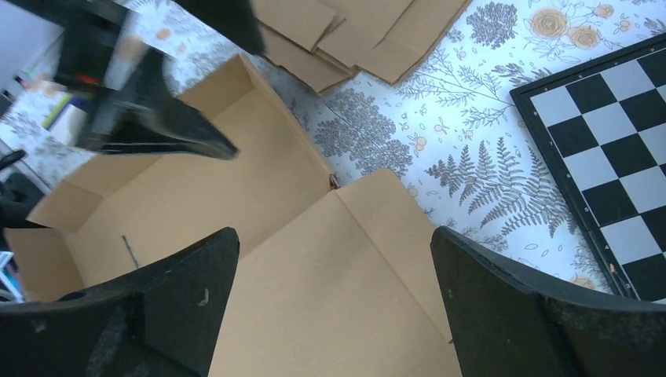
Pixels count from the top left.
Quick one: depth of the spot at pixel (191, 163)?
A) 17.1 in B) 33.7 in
A
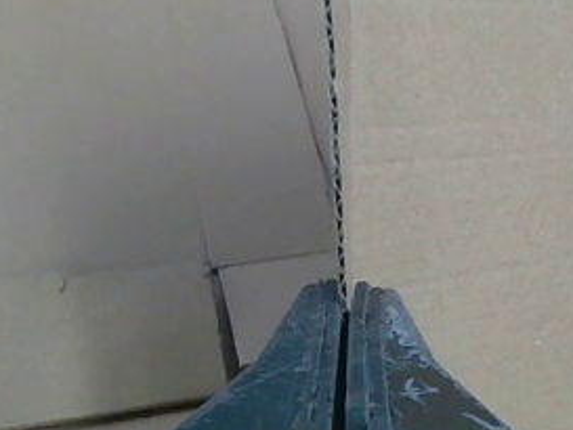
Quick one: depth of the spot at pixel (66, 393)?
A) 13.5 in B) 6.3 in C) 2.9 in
A
